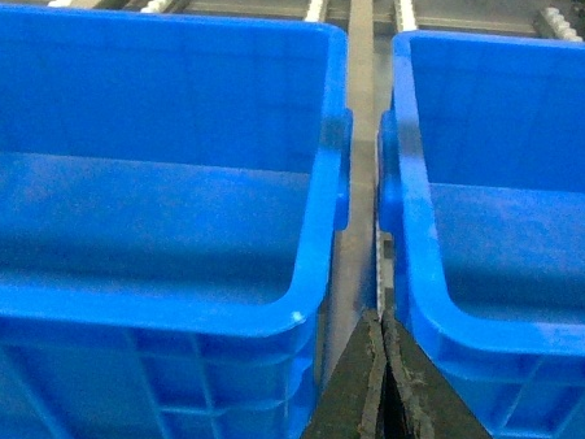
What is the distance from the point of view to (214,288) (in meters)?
0.442

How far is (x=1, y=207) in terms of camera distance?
514 millimetres

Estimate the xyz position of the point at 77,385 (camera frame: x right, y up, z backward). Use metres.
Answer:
(-0.106, -0.081, -0.264)

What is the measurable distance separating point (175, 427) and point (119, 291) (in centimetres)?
18.8

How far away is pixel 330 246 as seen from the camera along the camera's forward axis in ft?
0.792

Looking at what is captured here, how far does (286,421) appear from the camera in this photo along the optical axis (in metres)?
0.282

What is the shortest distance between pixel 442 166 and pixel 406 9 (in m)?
0.540

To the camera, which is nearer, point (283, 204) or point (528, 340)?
point (528, 340)

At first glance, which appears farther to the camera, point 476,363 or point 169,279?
point 169,279

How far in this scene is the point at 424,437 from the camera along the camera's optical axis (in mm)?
69

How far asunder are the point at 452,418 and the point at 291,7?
1.062 metres

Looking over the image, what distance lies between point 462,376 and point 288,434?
120mm

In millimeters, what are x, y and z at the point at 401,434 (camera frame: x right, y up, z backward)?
(17, -33, -80)

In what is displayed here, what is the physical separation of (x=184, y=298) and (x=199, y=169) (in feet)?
0.531

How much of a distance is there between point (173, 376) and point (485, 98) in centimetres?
36.8

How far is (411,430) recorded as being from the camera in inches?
2.87

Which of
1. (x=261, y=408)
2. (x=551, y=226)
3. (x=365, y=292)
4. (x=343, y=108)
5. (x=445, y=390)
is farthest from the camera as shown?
(x=551, y=226)

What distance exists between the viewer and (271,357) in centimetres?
22.9

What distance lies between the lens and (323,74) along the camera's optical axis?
45.9 cm

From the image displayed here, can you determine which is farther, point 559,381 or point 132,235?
point 132,235

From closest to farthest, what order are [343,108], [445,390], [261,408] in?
[445,390] → [261,408] → [343,108]

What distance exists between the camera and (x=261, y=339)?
0.736ft

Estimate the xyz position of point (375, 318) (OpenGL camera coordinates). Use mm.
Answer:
(16, -19, -98)
